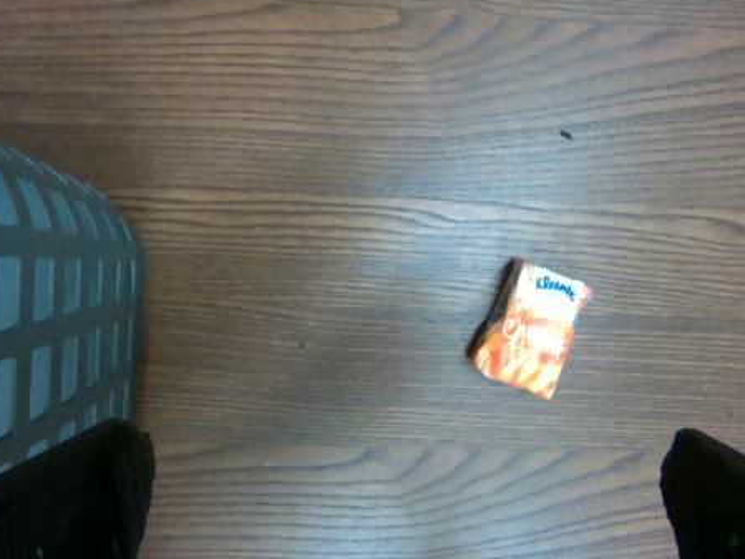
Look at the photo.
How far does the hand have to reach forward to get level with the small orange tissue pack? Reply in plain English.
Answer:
20.0 centimetres.
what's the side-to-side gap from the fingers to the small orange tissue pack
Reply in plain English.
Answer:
7.3 centimetres right, roughly.
